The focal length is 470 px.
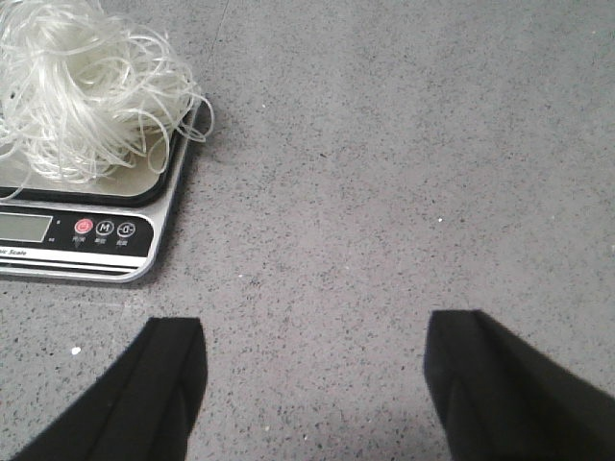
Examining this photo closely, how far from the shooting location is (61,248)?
31.9 centimetres

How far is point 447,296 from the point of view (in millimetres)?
337

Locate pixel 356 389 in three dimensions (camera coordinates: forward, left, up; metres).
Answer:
(0.295, -0.032, -0.106)

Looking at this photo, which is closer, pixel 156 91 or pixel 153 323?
pixel 153 323

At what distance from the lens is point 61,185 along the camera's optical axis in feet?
1.098

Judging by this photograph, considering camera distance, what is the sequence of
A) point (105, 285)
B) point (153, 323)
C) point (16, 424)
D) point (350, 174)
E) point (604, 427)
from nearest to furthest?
point (604, 427), point (153, 323), point (16, 424), point (105, 285), point (350, 174)

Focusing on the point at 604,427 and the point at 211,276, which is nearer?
the point at 604,427

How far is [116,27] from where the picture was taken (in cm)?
31.5

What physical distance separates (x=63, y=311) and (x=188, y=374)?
0.858 feet

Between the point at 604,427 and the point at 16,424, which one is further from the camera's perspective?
the point at 16,424

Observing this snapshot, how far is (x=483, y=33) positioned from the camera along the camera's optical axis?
20.94 inches

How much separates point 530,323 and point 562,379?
0.916 ft

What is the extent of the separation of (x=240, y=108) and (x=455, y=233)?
22.2 centimetres

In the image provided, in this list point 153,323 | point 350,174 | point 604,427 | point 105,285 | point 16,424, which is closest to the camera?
point 604,427

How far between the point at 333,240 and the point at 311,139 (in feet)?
0.353

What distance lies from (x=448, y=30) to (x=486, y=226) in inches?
10.57

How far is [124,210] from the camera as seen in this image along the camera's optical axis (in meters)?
0.337

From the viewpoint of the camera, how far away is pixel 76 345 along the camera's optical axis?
30.3cm

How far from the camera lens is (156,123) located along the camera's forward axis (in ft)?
1.144

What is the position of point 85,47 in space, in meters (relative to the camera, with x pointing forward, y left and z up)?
(0.298, 0.137, 0.107)

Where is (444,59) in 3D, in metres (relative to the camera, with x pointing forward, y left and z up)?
(0.500, -0.147, 0.168)

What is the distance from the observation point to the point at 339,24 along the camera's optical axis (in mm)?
528

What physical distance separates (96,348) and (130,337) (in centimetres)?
2.1
